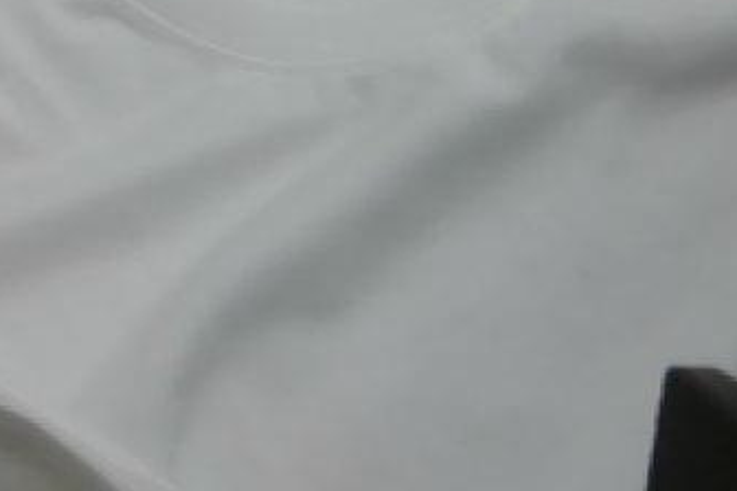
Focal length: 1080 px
How long is a straight line from the fingertips to the collar at (314,16)?
About 8.4 inches
